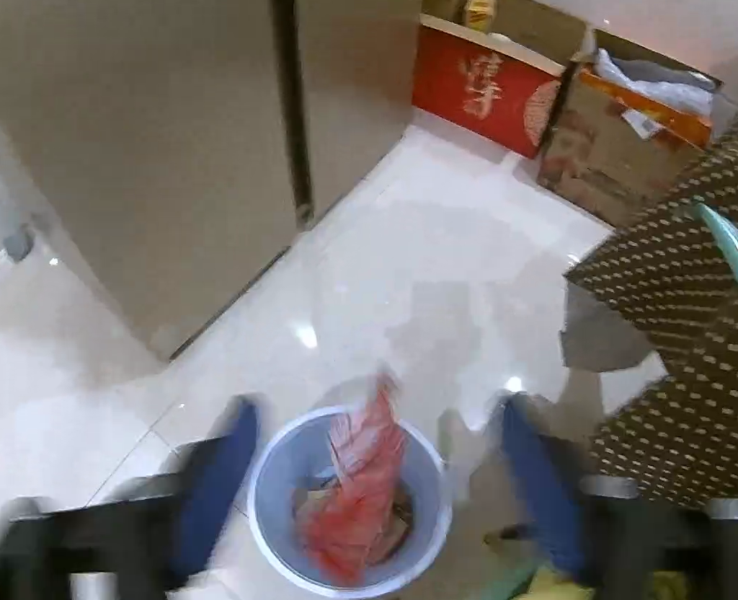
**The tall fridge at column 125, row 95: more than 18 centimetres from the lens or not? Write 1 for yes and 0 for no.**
1

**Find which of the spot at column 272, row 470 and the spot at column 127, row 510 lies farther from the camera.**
the spot at column 272, row 470

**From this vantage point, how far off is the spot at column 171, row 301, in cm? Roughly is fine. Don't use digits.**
seventy-four centimetres

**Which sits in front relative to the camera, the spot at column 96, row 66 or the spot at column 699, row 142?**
the spot at column 96, row 66

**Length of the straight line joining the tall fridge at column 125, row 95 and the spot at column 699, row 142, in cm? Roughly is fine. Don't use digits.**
one hundred thirteen centimetres

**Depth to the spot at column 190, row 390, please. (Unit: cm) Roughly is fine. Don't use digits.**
eighty-two centimetres

